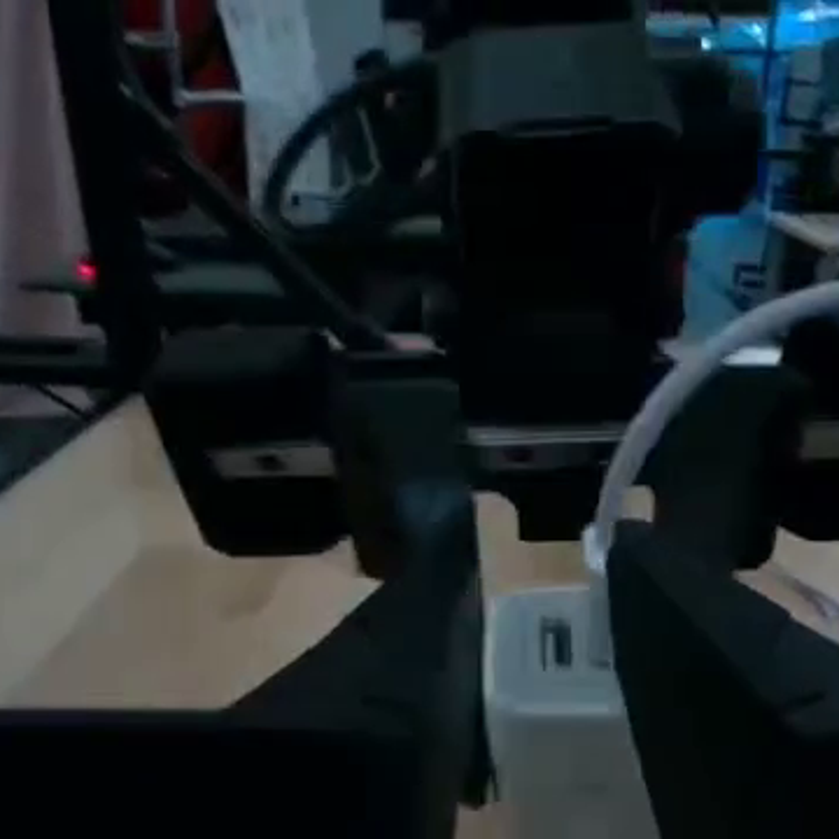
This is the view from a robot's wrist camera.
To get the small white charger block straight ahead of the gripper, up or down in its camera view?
down
